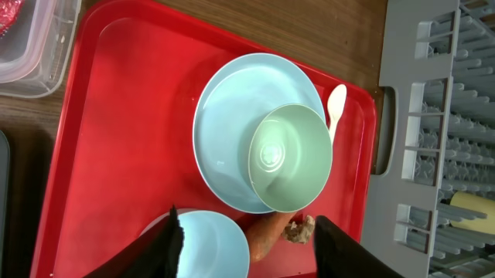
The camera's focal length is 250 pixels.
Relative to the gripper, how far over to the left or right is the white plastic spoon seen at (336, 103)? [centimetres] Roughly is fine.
Maybe 13 cm right.
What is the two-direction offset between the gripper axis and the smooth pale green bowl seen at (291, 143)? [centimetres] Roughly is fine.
It's 6 cm right and 8 cm down in the gripper's frame.
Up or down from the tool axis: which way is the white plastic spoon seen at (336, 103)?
In the end effector's frame, pointing straight at the white plastic spoon seen at (336, 103) requires the gripper to move down.
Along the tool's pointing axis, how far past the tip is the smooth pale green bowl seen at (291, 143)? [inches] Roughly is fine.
Approximately 9 in.
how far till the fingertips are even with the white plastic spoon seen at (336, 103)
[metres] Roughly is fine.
Around 0.27 m forward.
